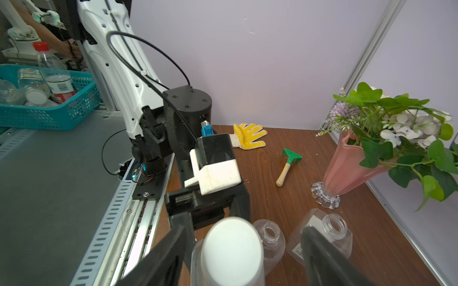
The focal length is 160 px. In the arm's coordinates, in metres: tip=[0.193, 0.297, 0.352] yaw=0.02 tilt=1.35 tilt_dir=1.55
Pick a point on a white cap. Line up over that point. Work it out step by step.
White cap: pixel (232, 252)
Going straight down, the gripper lands at: (237, 237)
Gap right in the picture ≈ -0.003 m
Gap up in the picture ≈ -0.008 m
Picture right, in the arm's axes = (cos(yaw), sin(yaw)) = (cos(0.02), sin(0.02)) = (1.000, 0.020)
Picture up, in the arm's axes = (-sin(yaw), cos(yaw)) = (-0.020, 1.000)
Move = gap right · picture right + gap up · picture up = -0.003 · (1.000, 0.020) + (-0.008) · (-0.020, 1.000) = (-0.003, -0.008) m
Target = tip + move = (0.193, 0.297) + (-0.003, -0.008) = (0.190, 0.289) m
Length of the move = √((-0.003)² + (-0.008)²) = 0.009 m
Lined up before the move (within 0.02 m)? 0.009 < 0.02, so yes
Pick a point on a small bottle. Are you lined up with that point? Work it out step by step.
Small bottle: pixel (272, 237)
Going straight down, the gripper lands at: (237, 237)
Gap right in the picture ≈ 0.090 m
Gap up in the picture ≈ 0.076 m
Picture right, in the arm's axes = (cos(yaw), sin(yaw)) = (cos(0.02), sin(0.02)) = (1.000, 0.020)
Picture up, in the arm's axes = (-sin(yaw), cos(yaw)) = (-0.020, 1.000)
Move = gap right · picture right + gap up · picture up = 0.090 · (1.000, 0.020) + 0.076 · (-0.020, 1.000) = (0.088, 0.078) m
Target = tip + move = (0.193, 0.297) + (0.088, 0.078) = (0.281, 0.375) m
Length of the move = √(0.088² + 0.078²) = 0.118 m
Lined up (within 0.02 m)? 0.118 ≥ 0.02, so no
